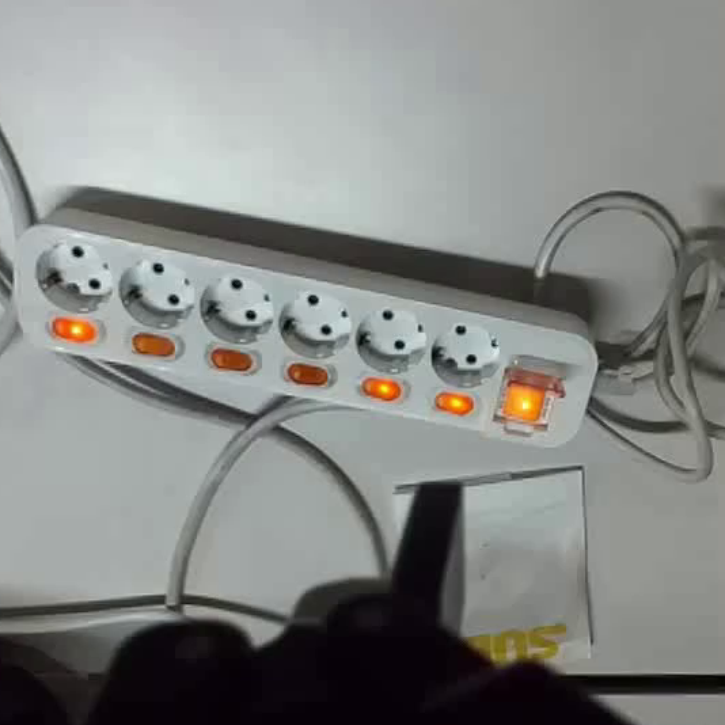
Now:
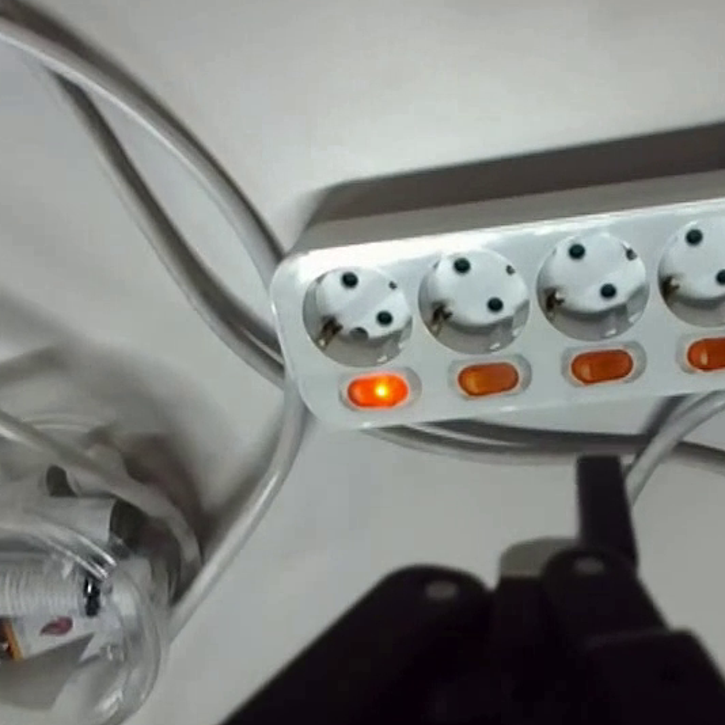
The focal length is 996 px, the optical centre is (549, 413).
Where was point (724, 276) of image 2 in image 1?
[326, 329]
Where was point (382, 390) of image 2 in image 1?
[76, 329]
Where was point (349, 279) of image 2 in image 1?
[77, 251]
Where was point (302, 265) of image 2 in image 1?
[47, 231]
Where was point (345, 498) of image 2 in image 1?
[27, 396]
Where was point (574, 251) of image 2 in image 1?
[235, 284]
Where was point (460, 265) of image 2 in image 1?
[157, 267]
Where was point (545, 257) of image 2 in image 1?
[212, 281]
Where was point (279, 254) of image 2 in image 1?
[33, 219]
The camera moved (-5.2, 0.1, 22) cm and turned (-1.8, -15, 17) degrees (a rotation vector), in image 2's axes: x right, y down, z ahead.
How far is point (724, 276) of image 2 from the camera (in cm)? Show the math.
In image 1: (326, 329)
Lens distortion: small
Without the rotation = (326, 329) rotated by (1.8, 15, -17) degrees = (568, 330)
Shift in x = 568 - 724 = -156 px
Pixels from centre = 568 - 549 = 19 px
Depth = (focal length * move right - pixels from centre * move ahead) / shift = (996 * (-5.2) - 19 * 22) / (-156) = (-5179.2 - 418) / (-156) = -5597.2 / (-156) = 35.9 cm
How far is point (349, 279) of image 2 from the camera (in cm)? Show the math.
In image 1: (77, 251)
Lens distortion: small
Without the rotation = (77, 251) rotated by (1.8, 15, -17) degrees = (335, 331)
Shift in y = 331 - 279 = 52 px
Pixels from centre = 331 - 413 = -82 px
Depth = (focal length * move down - pixels from centre * move ahead) / shift = (996 * 0.1 - (-82) * 22) / 52 = (99.6 - (-1804)) / 52 = 1903.6 / 52 = 36.6 cm
